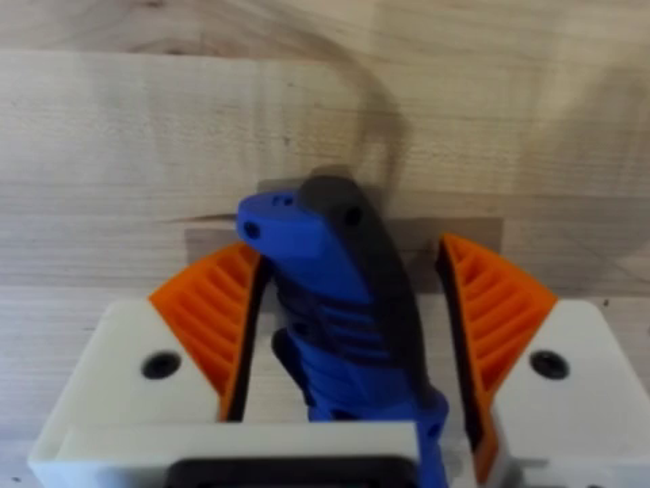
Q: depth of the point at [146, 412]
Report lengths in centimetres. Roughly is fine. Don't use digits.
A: twelve centimetres
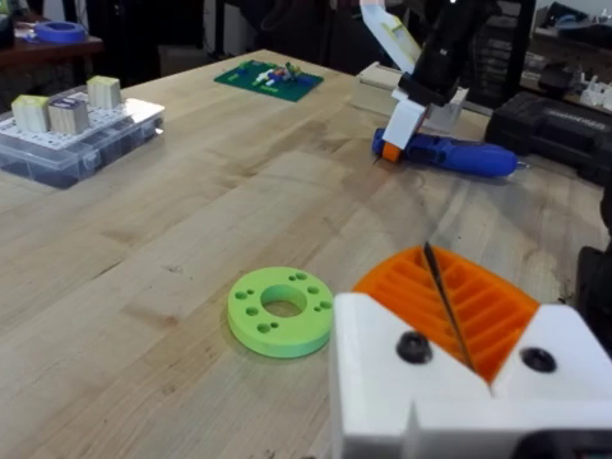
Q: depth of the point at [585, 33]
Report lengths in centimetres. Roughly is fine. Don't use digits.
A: two hundred ten centimetres
